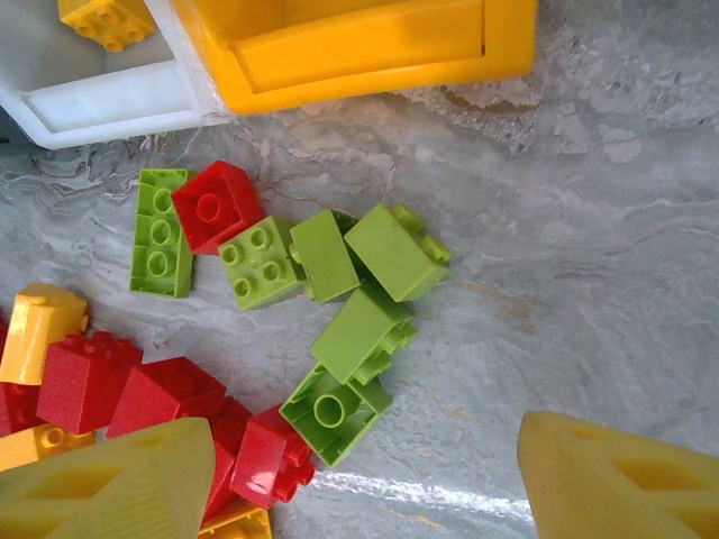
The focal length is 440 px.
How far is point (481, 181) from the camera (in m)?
0.176
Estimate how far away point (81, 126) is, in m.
0.210
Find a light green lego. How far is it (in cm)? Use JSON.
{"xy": [371, 328], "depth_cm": 15.7}
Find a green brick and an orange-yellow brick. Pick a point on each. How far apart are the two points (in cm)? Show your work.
Green brick: at (263, 272), depth ≈ 18.4 cm
Orange-yellow brick: at (118, 23), depth ≈ 22.5 cm
Difference in the image plane ≈ 15.4 cm
Depth difference = 22.5 − 18.4 = 4.1 cm
Distance = √(difference in the image plane² + depth difference²) = √(15.4² + 4.1²) = 15.9 cm
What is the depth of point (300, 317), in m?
0.203
